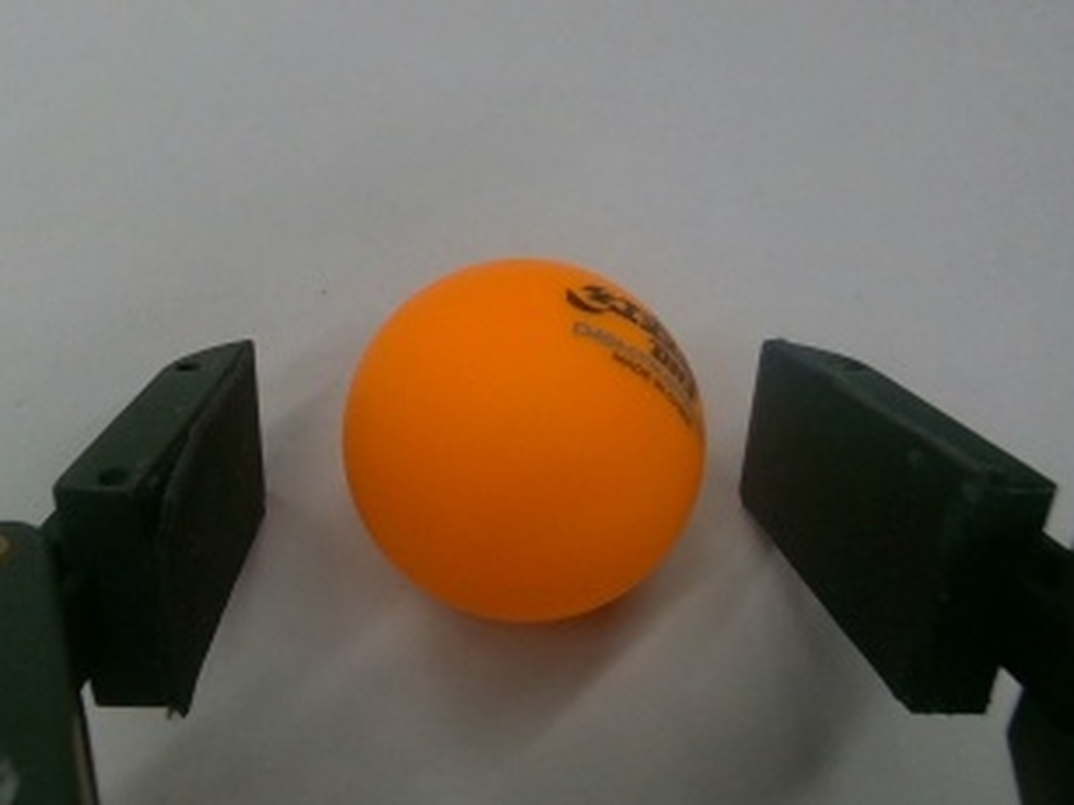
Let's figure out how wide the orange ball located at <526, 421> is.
I'd say 3.7 centimeters.
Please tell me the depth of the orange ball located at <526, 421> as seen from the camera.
Close to 7.2 centimeters.
